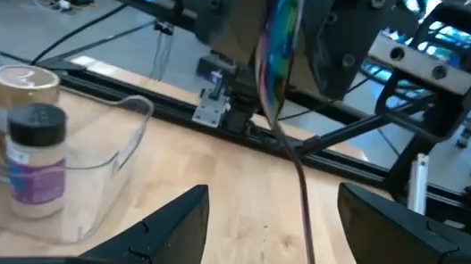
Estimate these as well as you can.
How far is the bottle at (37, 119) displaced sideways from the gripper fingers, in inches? left 7.6 in
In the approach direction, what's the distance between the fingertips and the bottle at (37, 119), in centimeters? approx. 14.5 cm
